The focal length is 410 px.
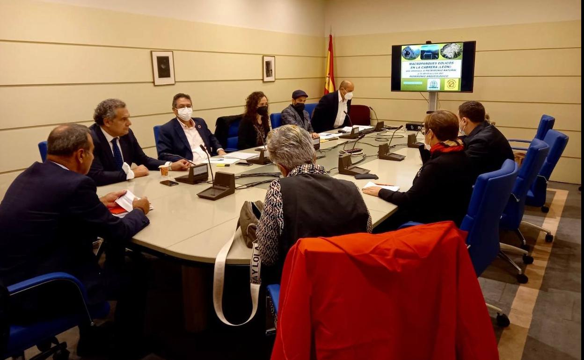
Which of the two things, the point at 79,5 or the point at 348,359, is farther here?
the point at 79,5

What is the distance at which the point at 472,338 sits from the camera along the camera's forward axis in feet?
3.73

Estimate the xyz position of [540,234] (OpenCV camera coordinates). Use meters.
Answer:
(2.19, 0.48, 3.62)

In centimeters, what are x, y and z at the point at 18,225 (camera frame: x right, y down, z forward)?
(-107, 18, 160)

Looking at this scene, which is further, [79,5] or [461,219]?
[79,5]

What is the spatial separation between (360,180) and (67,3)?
2939 millimetres

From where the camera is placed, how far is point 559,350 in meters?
2.12

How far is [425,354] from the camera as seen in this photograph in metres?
1.13

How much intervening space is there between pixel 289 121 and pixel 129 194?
2536 millimetres

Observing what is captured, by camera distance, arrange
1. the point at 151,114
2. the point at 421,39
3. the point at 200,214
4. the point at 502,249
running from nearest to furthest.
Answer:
the point at 200,214
the point at 502,249
the point at 151,114
the point at 421,39

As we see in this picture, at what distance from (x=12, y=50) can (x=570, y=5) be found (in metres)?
5.97

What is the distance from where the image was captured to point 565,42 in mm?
5074

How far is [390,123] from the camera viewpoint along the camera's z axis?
21.5 feet

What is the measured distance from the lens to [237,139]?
4398 mm

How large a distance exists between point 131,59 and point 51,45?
749mm

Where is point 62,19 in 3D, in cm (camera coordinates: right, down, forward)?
(-196, -137, 350)

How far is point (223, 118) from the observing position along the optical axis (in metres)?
4.37

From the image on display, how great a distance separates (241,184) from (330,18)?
5.16 m

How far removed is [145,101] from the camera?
14.0 ft

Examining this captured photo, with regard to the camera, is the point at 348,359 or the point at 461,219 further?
the point at 461,219

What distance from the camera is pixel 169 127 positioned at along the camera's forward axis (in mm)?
3535

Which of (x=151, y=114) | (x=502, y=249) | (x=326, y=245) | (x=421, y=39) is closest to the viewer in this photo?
(x=326, y=245)

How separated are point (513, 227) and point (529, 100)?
11.2 feet
